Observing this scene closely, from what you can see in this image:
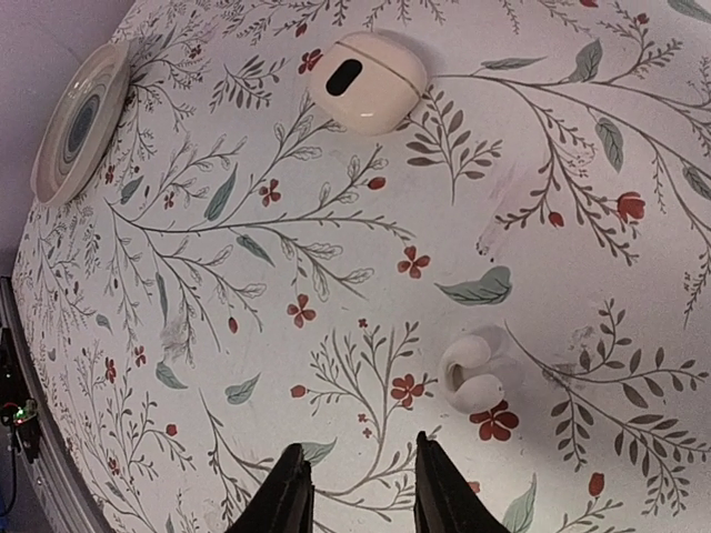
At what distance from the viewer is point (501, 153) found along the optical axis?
5.42 inches

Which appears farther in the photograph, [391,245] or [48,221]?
[48,221]

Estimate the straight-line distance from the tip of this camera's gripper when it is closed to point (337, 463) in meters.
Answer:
0.063

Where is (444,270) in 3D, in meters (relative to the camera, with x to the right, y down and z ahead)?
(0.033, 0.002, 0.141)

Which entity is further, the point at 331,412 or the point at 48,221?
the point at 48,221

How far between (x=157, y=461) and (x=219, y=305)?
118 mm

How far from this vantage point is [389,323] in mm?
147

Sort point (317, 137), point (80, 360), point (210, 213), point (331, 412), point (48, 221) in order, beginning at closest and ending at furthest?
point (331, 412) < point (317, 137) < point (210, 213) < point (80, 360) < point (48, 221)

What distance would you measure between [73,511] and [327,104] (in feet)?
1.408

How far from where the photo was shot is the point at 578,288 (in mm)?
118

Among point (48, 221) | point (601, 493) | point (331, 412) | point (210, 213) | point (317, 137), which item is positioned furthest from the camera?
point (48, 221)

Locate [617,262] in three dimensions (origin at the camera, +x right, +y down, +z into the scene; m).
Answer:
(0.093, -0.001, 0.113)

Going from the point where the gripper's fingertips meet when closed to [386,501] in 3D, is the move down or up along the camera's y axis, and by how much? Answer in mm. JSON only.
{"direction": "down", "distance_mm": 45}

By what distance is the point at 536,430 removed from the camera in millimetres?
116

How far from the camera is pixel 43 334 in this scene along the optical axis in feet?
0.994

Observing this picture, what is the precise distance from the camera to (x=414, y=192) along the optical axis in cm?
15.1

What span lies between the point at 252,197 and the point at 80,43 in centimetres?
48.4

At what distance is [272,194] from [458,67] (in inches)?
4.25

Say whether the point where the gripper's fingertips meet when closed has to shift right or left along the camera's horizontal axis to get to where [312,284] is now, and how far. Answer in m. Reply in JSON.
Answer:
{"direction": "left", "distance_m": 0.021}

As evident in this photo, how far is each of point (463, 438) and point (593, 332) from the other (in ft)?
0.200

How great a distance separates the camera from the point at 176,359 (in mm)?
198

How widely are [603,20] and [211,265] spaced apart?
233 mm

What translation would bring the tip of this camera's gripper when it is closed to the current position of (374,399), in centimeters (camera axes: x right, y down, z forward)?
(0.6, 0.1, 5.1)

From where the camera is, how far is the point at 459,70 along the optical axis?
5.92 inches

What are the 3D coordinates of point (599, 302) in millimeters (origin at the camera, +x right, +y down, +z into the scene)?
(85, 13, 114)

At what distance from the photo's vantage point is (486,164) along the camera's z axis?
140mm

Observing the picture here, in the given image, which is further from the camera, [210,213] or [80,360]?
[80,360]
